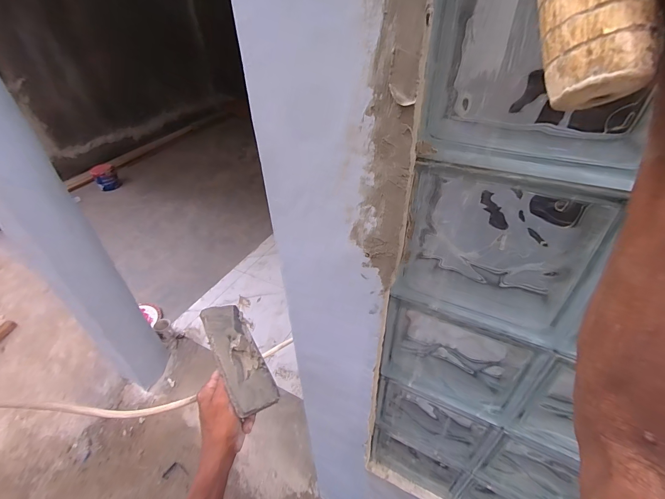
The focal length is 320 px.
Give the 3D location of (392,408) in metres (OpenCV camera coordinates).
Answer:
(0.113, 0.299, 0.605)

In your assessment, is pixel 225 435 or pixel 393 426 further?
pixel 393 426

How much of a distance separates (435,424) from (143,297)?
1.941 meters

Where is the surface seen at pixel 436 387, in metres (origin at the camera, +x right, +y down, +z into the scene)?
(0.162, 0.214, 0.499)

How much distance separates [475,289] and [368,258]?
0.409 feet

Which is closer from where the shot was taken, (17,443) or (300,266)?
(300,266)

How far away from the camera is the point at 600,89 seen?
4.35 inches

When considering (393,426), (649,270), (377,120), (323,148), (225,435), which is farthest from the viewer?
(393,426)

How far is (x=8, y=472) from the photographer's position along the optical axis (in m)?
1.381

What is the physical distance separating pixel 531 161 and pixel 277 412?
140.6cm

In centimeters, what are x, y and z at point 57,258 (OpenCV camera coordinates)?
(-104.9, 3.6, 122.7)

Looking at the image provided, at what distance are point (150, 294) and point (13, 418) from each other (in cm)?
80.0

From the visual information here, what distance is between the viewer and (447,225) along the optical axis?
32.7 centimetres

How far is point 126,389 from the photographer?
1.552m

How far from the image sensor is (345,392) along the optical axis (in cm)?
58.6

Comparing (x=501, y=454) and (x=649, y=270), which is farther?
(x=501, y=454)

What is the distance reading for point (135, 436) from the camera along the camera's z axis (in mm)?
1413

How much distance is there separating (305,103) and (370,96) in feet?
0.227

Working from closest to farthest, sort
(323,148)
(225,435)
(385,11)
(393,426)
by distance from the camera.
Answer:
(385,11), (323,148), (225,435), (393,426)

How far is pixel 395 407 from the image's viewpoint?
23.47 inches

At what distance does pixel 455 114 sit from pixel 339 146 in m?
0.106

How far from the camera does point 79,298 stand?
1.381 metres

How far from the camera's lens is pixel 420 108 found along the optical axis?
275mm
